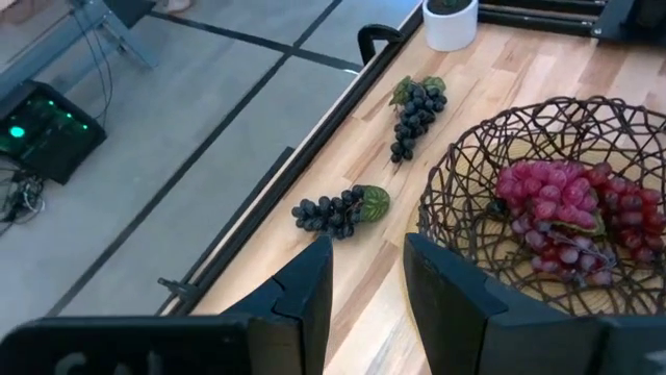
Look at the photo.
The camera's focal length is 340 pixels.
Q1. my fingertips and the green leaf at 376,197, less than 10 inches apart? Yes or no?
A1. No

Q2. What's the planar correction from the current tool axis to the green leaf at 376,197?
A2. Right: 1.8 inches and down: 4.6 inches

